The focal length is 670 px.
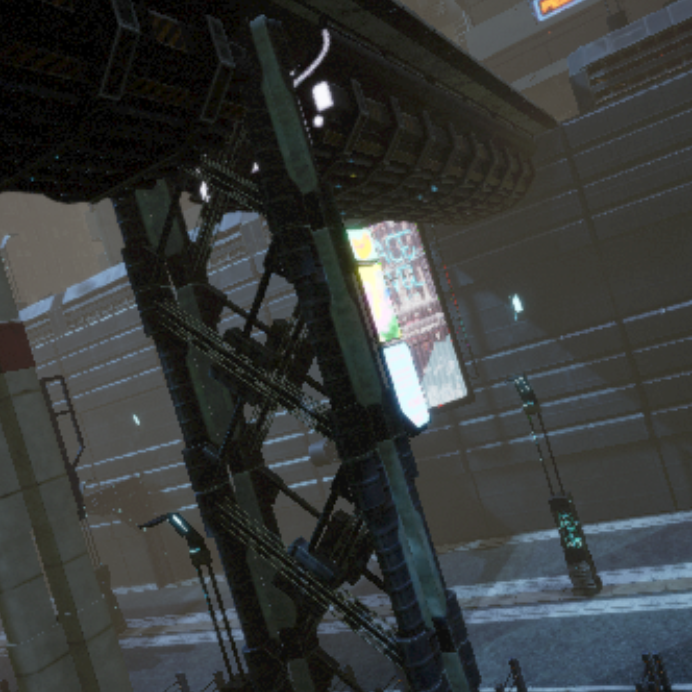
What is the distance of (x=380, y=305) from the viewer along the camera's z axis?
999 cm

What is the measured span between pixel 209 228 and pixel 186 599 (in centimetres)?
2046

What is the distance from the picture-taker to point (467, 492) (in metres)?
22.5

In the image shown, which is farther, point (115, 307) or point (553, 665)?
point (115, 307)

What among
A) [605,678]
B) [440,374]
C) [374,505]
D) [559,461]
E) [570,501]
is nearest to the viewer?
[374,505]

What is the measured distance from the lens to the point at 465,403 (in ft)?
69.6

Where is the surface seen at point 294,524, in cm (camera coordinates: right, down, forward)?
(-192, 698, 2639)

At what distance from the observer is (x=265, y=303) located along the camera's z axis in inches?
1008

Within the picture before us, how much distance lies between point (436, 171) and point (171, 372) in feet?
22.8

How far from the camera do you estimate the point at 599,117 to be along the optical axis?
18.6 m

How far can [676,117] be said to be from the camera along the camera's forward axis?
17.6 metres

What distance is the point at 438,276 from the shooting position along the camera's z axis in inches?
855

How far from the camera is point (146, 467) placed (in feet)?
97.7

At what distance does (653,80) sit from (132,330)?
71.7 ft

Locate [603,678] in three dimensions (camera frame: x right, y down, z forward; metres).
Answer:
(4.93, 6.33, 12.46)

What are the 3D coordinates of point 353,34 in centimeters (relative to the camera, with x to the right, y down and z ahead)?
(14, -491, 1048)

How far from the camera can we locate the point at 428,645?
27.3ft

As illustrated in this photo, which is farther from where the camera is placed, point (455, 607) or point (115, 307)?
point (115, 307)

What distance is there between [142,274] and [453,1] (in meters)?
29.3

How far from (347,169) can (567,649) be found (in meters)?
10.8

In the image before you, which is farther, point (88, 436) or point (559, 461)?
point (88, 436)

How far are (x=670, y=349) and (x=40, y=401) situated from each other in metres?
16.5

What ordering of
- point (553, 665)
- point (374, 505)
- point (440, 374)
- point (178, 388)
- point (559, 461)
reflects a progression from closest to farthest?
point (374, 505), point (178, 388), point (553, 665), point (559, 461), point (440, 374)
